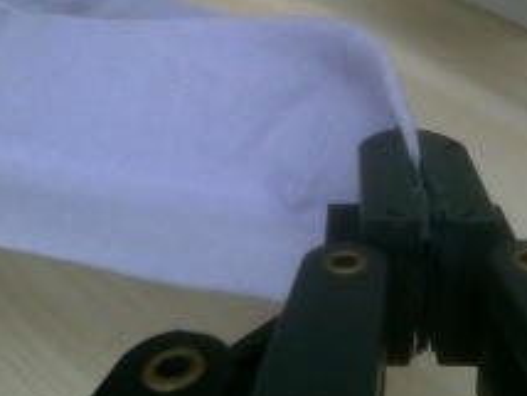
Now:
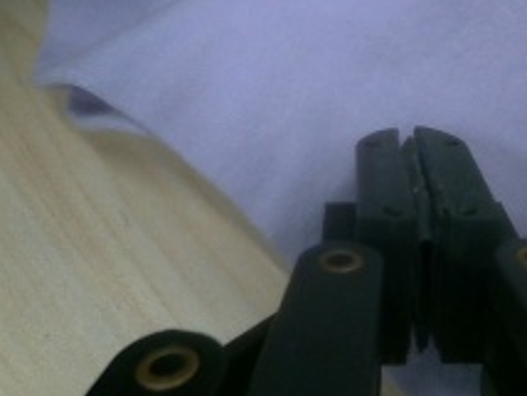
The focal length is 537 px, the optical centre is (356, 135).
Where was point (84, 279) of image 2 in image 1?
out of view
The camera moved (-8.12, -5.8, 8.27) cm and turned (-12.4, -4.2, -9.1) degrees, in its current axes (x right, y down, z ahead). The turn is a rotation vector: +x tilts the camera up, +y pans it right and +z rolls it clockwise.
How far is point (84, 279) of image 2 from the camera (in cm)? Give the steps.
Match in image 1: out of view, so can't triangulate
Depth ≈ 12.1 cm
